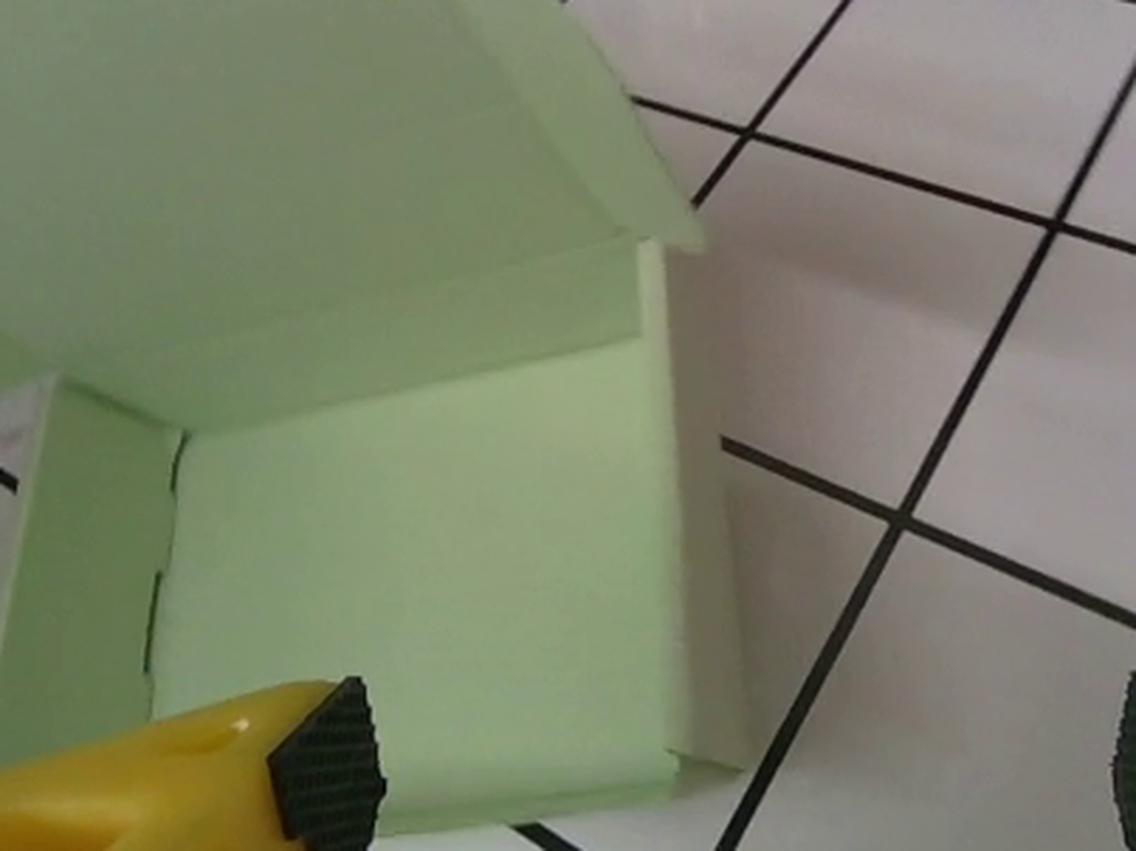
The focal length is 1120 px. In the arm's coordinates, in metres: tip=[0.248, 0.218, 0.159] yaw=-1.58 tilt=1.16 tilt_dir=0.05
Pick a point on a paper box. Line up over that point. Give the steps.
Paper box: pixel (204, 131)
Where the gripper would land: below the image
Gap right in the image: about -0.095 m
Gap up in the image: about 0.117 m
Image right, in the arm's axes = (cos(yaw), sin(yaw)) = (cos(-1.58), sin(-1.58)) = (-0.009, -1.000)
Image up, in the arm's axes = (-sin(yaw), cos(yaw)) = (1.000, -0.009)
Move = gap right * image right + gap up * image up = -0.095 * (-0.009, -1.000) + 0.117 * (1.000, -0.009) = (0.118, 0.094) m
New position = tip + move = (0.248, 0.218) + (0.118, 0.094) = (0.366, 0.312) m
Length of the move = sqrt(0.118^2 + 0.094^2) = 0.151 m
Lined up already (within 0.02 m)? 0.151 >= 0.02, so no
